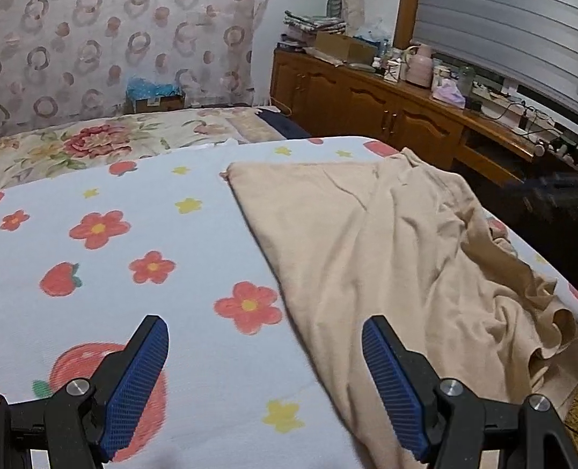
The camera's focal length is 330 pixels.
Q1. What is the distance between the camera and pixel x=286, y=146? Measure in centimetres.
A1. 42.3 centimetres

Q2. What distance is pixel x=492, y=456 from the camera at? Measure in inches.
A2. 5.2 inches

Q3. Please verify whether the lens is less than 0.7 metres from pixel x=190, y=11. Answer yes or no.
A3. No

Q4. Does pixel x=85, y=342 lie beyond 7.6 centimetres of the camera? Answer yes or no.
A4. Yes

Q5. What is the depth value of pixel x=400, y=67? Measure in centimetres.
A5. 142.9 centimetres

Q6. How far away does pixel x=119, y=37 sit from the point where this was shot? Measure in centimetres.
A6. 141.3 centimetres

